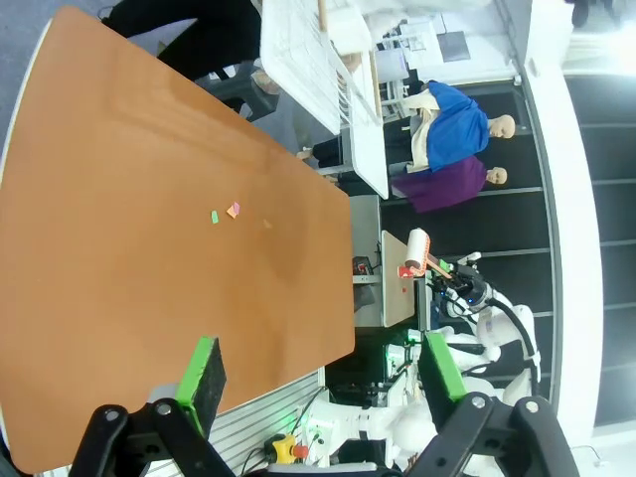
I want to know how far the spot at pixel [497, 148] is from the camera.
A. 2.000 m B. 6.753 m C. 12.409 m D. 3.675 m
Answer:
D.
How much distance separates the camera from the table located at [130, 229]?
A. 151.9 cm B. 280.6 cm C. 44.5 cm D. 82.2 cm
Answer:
C.
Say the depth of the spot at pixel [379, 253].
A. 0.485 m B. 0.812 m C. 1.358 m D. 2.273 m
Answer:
D.
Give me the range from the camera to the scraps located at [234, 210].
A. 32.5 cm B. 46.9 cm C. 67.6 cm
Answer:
C.
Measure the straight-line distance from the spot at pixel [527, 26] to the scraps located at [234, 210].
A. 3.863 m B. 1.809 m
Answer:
A.
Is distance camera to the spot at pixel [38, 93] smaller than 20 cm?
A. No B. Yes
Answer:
A.
